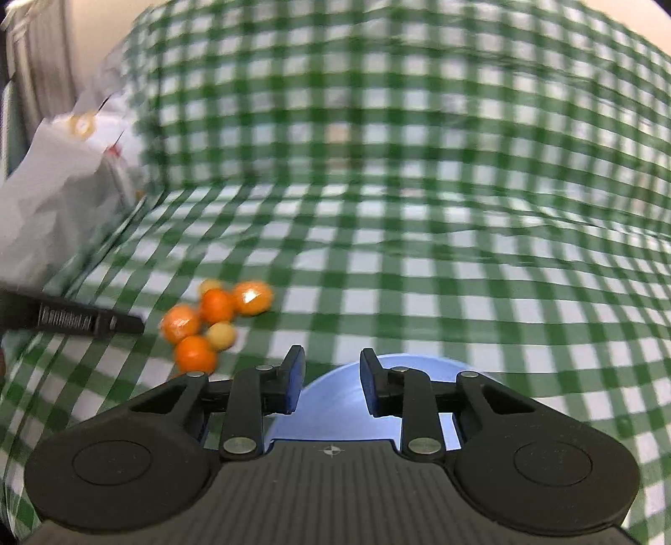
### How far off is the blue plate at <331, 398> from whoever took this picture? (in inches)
Its depth is about 8.5 in.

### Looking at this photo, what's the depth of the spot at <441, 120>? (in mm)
419 mm from the camera.

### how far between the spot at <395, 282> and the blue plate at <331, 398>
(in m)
0.150 m or so.

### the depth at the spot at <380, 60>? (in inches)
15.1 in.

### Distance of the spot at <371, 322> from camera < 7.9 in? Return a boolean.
False

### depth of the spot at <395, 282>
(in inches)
I'd estimate 12.6 in.

